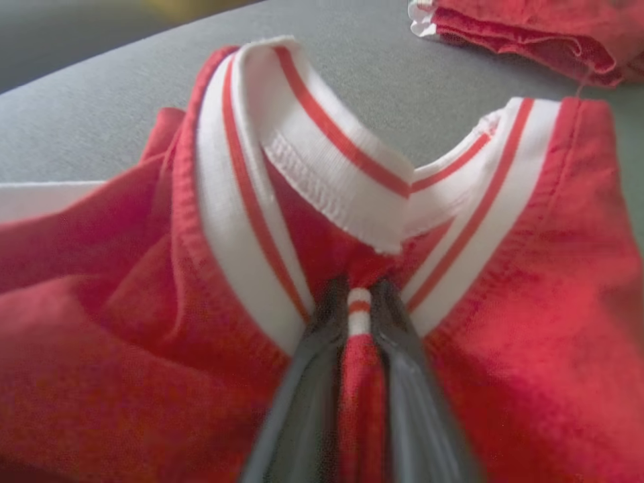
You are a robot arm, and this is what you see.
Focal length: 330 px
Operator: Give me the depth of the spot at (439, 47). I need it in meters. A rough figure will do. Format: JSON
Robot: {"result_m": 0.21}
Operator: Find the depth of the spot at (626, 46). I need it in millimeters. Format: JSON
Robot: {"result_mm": 171}
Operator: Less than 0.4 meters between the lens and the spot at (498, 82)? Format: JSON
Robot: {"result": true}
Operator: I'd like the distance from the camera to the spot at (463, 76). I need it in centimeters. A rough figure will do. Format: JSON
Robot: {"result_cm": 19}
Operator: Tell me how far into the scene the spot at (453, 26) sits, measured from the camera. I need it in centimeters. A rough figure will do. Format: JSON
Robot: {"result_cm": 21}
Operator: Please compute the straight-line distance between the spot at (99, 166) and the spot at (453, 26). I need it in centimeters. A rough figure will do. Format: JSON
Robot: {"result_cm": 22}
